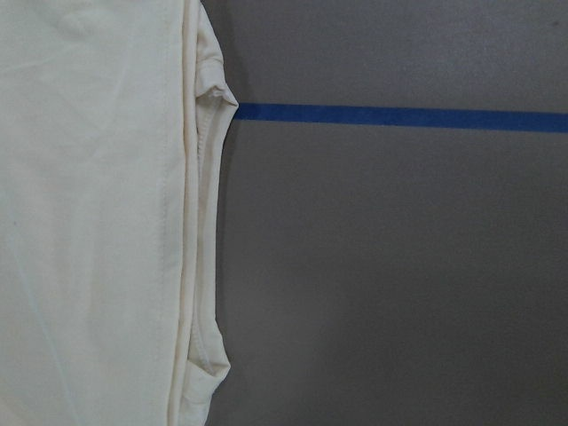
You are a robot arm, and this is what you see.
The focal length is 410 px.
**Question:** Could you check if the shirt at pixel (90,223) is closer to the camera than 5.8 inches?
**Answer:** no

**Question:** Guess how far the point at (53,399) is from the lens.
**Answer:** 9.6 inches

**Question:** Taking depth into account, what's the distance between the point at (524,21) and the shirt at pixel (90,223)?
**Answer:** 10.6 inches

